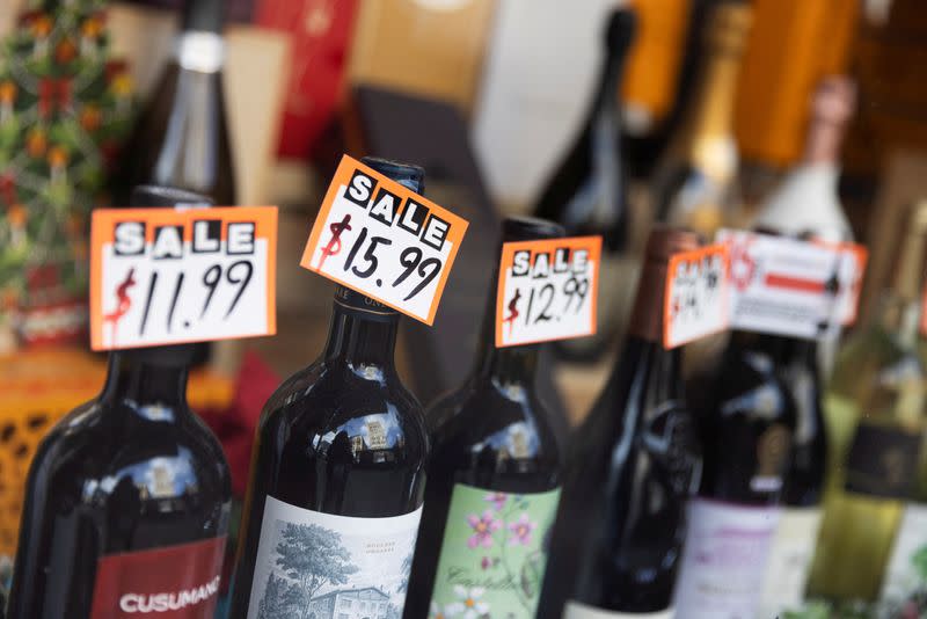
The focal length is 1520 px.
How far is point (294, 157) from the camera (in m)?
1.247
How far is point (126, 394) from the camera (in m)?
0.625
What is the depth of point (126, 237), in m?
0.606
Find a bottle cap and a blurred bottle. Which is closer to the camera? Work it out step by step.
Bottle cap: pixel (657, 278), depth: about 77.6 cm
Blurred bottle: pixel (598, 189), depth: about 124.9 cm
Compare the depths: 77.6 < 124.9
Answer: bottle cap
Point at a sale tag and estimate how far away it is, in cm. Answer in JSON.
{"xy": [181, 274], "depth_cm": 62.0}
